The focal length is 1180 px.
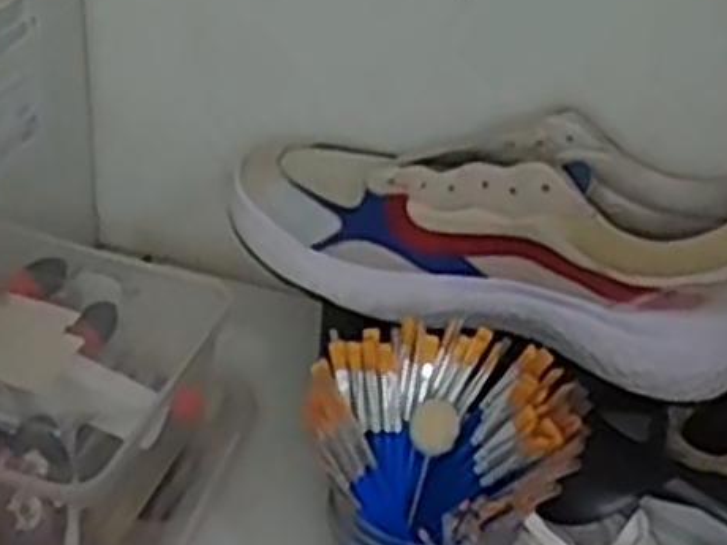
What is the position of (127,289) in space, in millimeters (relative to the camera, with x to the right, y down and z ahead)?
(-126, 9, 629)

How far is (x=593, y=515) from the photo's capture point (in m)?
0.625

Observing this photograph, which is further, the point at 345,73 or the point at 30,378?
the point at 345,73

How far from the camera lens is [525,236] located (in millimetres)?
595

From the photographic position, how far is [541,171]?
577 mm

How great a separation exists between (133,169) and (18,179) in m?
0.074

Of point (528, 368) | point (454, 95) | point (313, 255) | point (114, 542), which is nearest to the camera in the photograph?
point (528, 368)

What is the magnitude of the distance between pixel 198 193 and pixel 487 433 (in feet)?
1.156

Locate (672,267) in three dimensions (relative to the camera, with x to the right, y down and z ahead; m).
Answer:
(0.154, -0.002, 0.586)

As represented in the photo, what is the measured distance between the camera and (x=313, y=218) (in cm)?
63.2

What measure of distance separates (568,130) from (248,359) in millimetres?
238

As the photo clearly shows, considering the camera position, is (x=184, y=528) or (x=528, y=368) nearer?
(x=528, y=368)

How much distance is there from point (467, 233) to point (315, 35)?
0.194 meters

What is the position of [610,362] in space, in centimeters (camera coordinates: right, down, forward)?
(12.9, 4.7, 61.4)

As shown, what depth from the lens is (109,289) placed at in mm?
626

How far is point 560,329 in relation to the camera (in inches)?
24.39

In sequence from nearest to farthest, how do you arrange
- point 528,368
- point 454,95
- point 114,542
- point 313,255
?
point 528,368
point 114,542
point 313,255
point 454,95

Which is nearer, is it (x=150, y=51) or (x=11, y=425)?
(x=11, y=425)

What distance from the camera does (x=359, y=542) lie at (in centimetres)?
50.4

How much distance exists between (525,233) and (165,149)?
293 millimetres

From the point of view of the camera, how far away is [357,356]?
0.525 m

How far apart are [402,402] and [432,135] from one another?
10.10 inches

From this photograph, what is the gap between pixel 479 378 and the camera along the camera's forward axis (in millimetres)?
544
